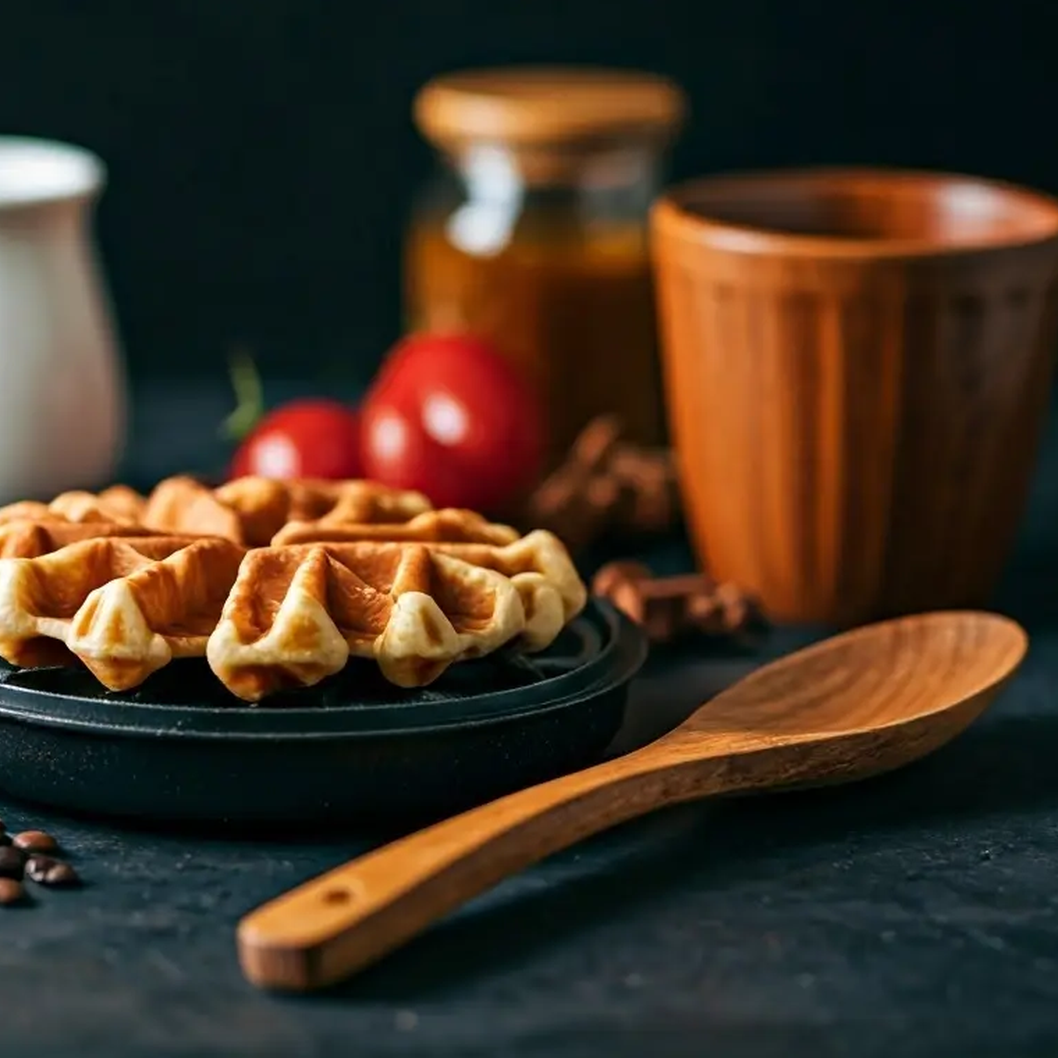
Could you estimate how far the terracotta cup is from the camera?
76.4 centimetres
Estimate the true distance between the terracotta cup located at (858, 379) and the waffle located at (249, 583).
18.1 centimetres
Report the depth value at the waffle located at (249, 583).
65.8 centimetres
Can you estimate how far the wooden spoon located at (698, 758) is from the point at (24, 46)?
51.2 centimetres
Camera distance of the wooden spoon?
64.2 centimetres
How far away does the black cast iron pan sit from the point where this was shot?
63.1 centimetres
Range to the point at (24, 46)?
108.9 centimetres
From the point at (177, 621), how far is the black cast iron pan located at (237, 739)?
3.6 centimetres
